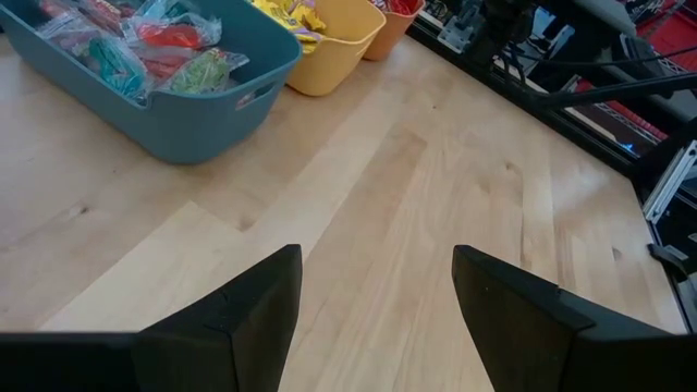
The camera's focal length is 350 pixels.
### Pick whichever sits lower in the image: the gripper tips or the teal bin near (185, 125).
the gripper tips

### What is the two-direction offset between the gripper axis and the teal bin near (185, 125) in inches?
4.7 in to the left, 0.9 in up

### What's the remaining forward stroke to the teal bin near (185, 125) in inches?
5.3 in

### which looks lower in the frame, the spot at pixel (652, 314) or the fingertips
the spot at pixel (652, 314)

